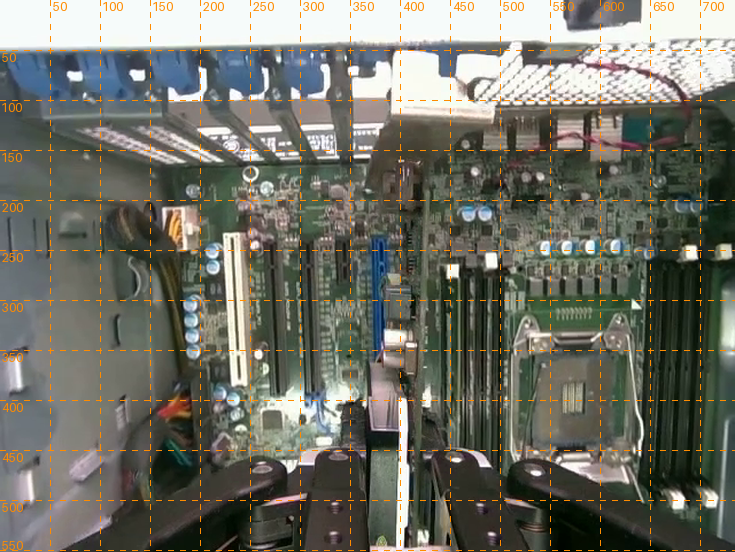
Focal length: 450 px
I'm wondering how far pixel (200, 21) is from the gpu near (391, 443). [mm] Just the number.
116
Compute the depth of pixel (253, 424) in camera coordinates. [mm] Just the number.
271
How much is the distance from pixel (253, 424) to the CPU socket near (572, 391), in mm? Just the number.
194
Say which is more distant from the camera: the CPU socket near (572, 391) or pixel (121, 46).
CPU socket near (572, 391)
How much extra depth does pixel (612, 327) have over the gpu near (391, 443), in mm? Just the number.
146
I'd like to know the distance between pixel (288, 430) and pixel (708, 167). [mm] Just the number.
294
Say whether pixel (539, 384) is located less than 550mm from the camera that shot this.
Yes
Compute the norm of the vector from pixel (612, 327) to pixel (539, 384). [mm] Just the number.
56
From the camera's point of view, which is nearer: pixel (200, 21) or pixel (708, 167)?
pixel (200, 21)
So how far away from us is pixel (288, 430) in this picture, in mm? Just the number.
272
